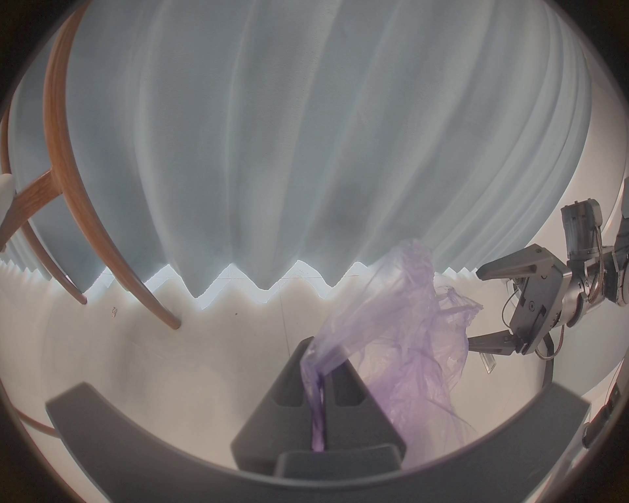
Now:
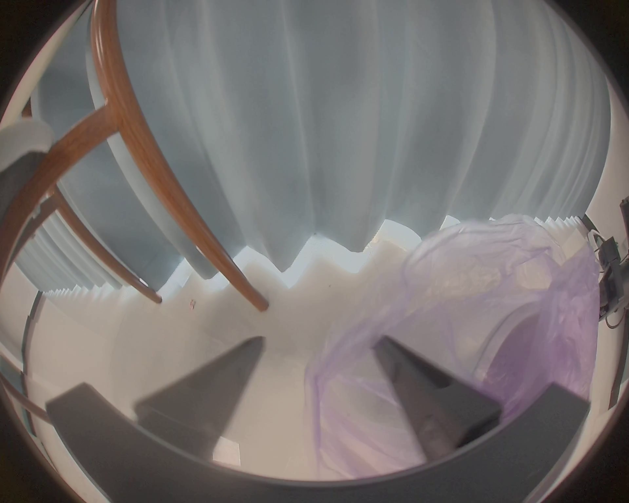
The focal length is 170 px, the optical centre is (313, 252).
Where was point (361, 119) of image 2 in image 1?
[271, 190]
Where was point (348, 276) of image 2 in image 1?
[254, 307]
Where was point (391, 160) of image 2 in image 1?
[305, 216]
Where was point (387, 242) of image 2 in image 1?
[298, 279]
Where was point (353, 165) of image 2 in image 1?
[262, 223]
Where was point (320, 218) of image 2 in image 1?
[236, 253]
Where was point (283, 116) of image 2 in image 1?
[208, 169]
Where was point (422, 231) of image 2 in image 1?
[328, 276]
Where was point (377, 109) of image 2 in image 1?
[285, 186]
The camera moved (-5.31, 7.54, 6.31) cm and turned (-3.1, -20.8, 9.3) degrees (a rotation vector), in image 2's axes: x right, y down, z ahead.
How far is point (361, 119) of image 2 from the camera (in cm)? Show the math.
Match in image 1: (271, 190)
Lens distortion: too large to triangulate
Estimated depth ≈ 18.7 cm
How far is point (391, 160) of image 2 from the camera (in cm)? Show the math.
Match in image 1: (305, 216)
Lens distortion: too large to triangulate
Estimated depth ≈ 29.2 cm
